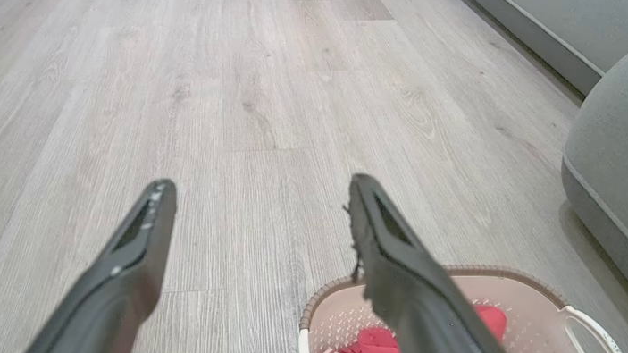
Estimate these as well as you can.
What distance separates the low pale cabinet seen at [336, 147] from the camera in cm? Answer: Low pale cabinet not visible
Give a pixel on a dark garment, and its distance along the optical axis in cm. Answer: Not visible
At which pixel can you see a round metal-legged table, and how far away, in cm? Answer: Not found
